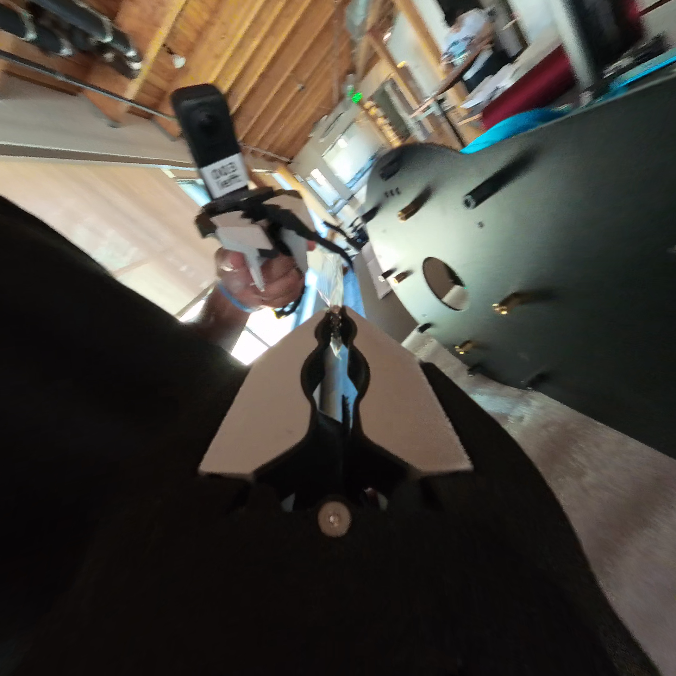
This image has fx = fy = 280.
Q: From this vantage point, how far off is the surface at [222, 463]? Measure in centimeters. Number only.
A: 6.5
Q: Estimate how far from the lens the surface at [10, 360] is. Measure in centimeters. Number only.
A: 18.3
Q: What depth would a depth sensor at the camera report for the surface at [146, 599]? Measure in centimeters. Number only.
A: 4.2
